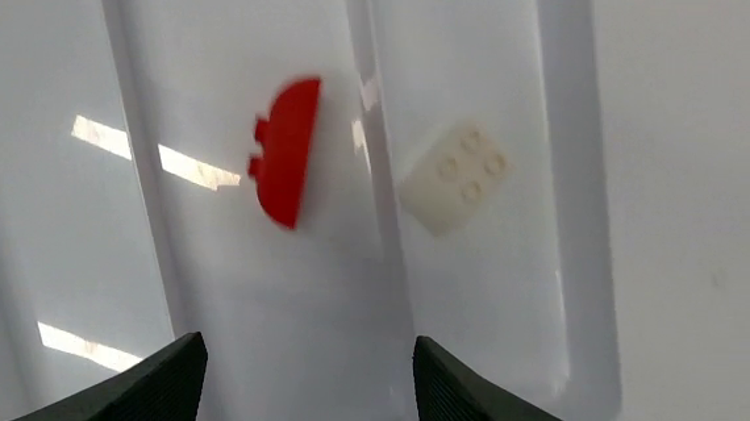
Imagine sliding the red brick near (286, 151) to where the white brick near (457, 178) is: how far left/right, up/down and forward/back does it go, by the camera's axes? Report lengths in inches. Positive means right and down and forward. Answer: (+3.2, +0.1, +1.6)
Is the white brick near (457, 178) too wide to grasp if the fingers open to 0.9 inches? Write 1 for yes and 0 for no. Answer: 1
